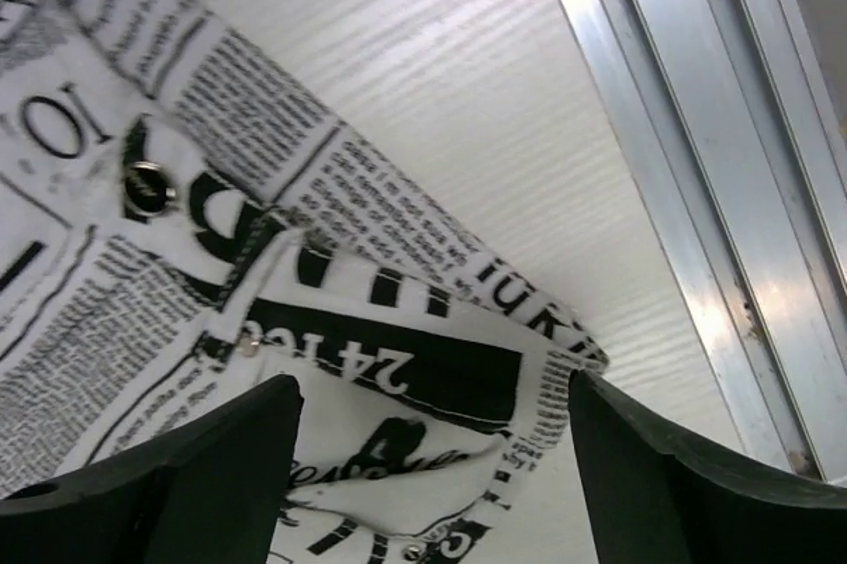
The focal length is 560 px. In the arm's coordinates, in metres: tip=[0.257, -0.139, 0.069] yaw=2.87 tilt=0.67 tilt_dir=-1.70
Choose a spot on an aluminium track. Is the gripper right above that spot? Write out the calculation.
Aluminium track: pixel (704, 210)
Where the gripper would land: (450, 346)
Gap right in the image ~ 0.082 m
Gap up in the image ~ 0.044 m
Image right, in the arm's axes = (cos(yaw), sin(yaw)) = (cos(2.87), sin(2.87)) = (-0.963, 0.268)
Image up, in the arm's axes = (-sin(yaw), cos(yaw)) = (-0.268, -0.963)
Move = gap right * image right + gap up * image up = 0.082 * (-0.963, 0.268) + 0.044 * (-0.268, -0.963) = (-0.091, -0.020) m
New position = tip + move = (0.257, -0.139) + (-0.091, -0.020) = (0.166, -0.159) m
Distance to move = sqrt((-0.091)**2 + (-0.020)**2) = 0.093 m
Lined up (within 0.02 m)? 0.093 >= 0.02, so no
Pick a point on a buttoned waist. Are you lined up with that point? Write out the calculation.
Buttoned waist: pixel (211, 252)
Where the gripper would land: (450, 346)
Gap right in the image ~ -0.077 m
Gap up in the image ~ 0.031 m
Image right, in the arm's axes = (cos(yaw), sin(yaw)) = (cos(2.87), sin(2.87)) = (-0.963, 0.268)
Image up, in the arm's axes = (-sin(yaw), cos(yaw)) = (-0.268, -0.963)
Move = gap right * image right + gap up * image up = -0.077 * (-0.963, 0.268) + 0.031 * (-0.268, -0.963) = (0.066, -0.050) m
New position = tip + move = (0.257, -0.139) + (0.066, -0.050) = (0.323, -0.189) m
Distance to move = sqrt(0.066**2 + (-0.050)**2) = 0.083 m
Lined up (within 0.02 m)? 0.083 >= 0.02, so no
